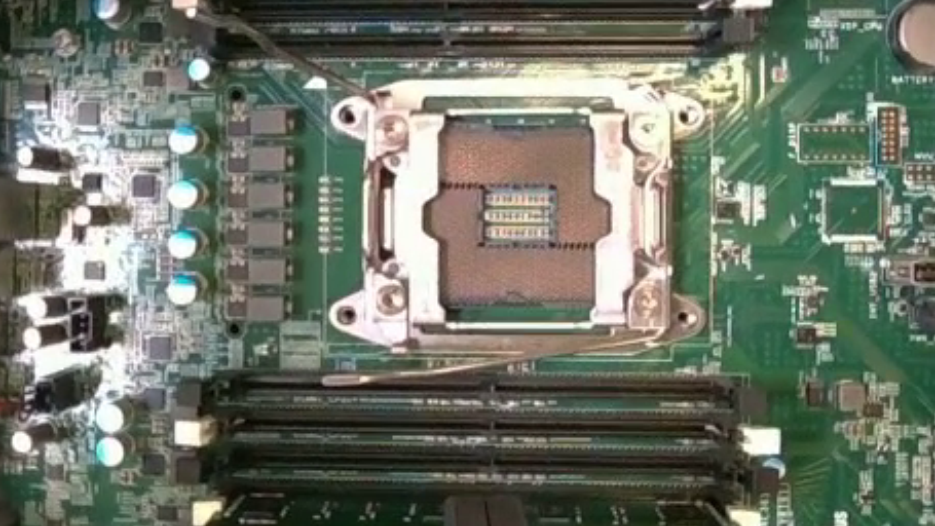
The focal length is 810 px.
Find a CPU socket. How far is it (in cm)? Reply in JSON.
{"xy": [518, 194], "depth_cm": 22.5}
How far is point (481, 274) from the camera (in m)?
0.225
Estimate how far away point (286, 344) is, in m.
0.230
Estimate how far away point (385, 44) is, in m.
0.227
